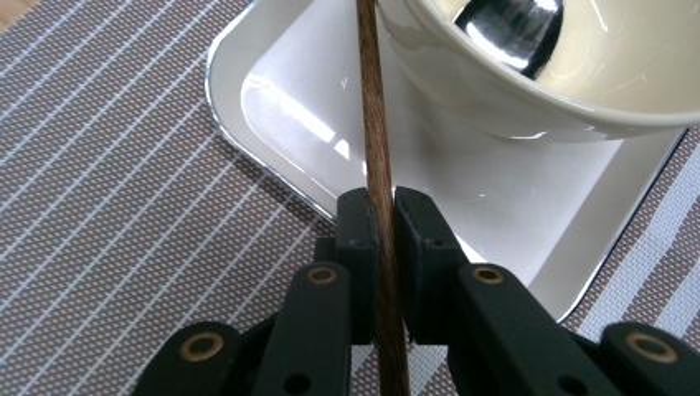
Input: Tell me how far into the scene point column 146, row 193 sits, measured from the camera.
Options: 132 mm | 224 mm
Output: 132 mm
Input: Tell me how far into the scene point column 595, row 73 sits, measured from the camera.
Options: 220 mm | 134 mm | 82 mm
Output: 134 mm
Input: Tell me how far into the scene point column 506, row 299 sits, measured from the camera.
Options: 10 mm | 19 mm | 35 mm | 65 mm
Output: 65 mm
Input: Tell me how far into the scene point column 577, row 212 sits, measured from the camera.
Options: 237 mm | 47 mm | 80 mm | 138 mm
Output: 138 mm
